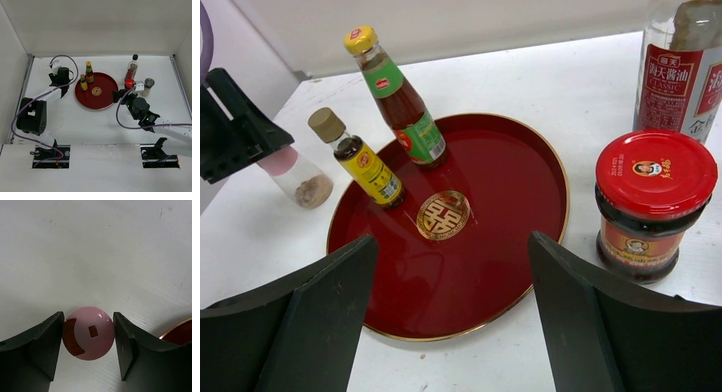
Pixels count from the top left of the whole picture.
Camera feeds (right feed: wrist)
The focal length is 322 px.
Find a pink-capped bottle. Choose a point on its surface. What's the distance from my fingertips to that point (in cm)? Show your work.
Where the fingertips would meet: at (451, 240), depth ≈ 14.9 cm
Pink-capped bottle: at (296, 182), depth ≈ 45.4 cm
Forward = object depth - fingertip depth = 45.4 - 14.9 = 30.5 cm
Right of the fingertips ≈ -23.1 cm
Down from the fingertips ≈ -4.3 cm
Straight-line distance = √(forward² + right² + down²) = √(30.5² + (-23.1)² + (-4.3)²) = 38.5 cm
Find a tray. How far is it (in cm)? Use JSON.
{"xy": [526, 188], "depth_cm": 37.8}
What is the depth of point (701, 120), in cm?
26.0
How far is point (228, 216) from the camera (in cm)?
55.8
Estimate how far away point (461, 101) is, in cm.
51.5
